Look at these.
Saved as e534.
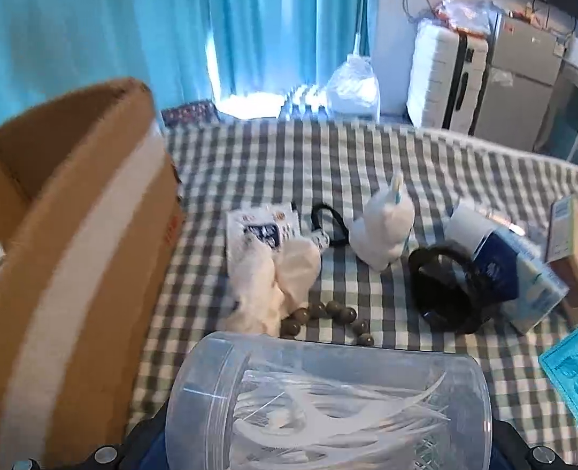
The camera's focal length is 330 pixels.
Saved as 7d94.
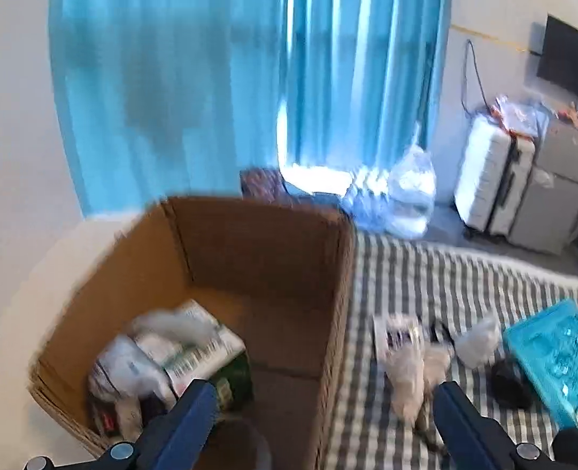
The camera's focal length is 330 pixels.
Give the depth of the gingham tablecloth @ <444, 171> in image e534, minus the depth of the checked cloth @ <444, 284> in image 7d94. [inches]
-3.9 in
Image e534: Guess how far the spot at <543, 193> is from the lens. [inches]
11.2 in
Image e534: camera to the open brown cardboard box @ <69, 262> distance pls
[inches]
5.2 in
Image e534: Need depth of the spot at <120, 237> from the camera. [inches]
7.0 in
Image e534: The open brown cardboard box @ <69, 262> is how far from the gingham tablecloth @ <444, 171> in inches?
13.0 in
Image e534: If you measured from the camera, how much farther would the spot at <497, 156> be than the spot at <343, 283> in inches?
2.7 in
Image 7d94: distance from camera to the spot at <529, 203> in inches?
54.4 in
